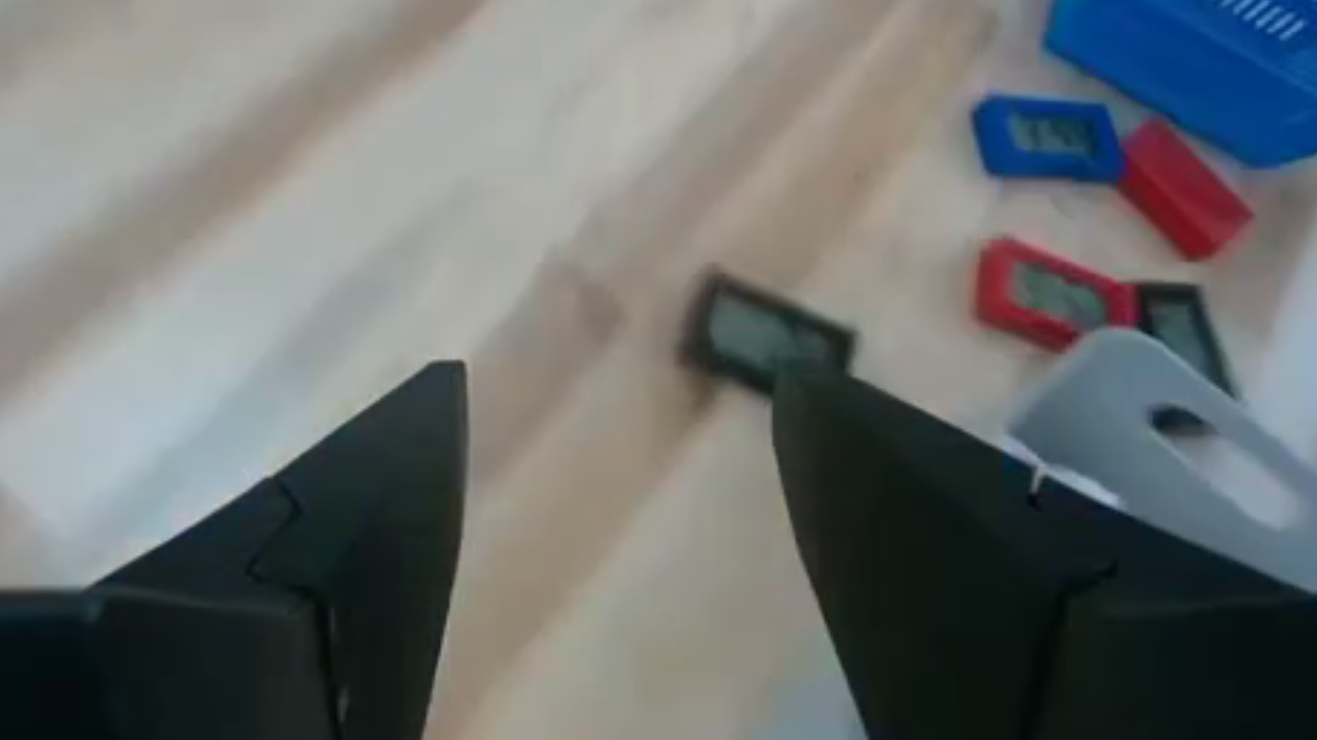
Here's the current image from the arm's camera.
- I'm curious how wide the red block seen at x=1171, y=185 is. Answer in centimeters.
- 3.5 cm
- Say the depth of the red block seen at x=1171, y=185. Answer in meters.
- 0.422 m
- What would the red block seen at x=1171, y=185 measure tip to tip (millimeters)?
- 61 mm
